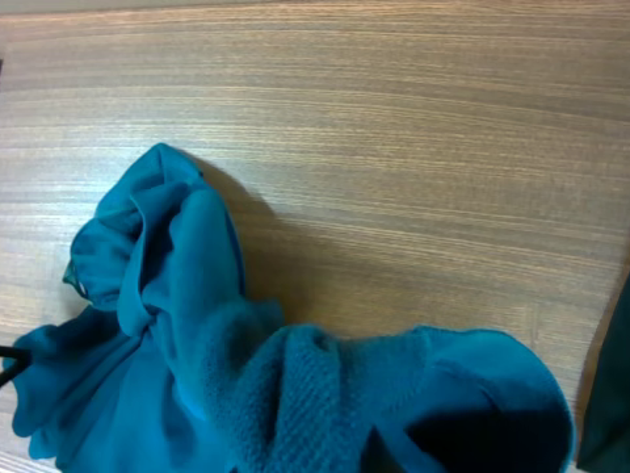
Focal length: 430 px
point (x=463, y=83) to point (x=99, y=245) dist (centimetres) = 37.2
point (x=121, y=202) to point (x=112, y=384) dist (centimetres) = 16.9
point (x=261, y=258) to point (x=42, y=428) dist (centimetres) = 25.9
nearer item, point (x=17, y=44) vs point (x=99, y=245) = point (x=99, y=245)
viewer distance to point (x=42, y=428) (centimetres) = 40.1
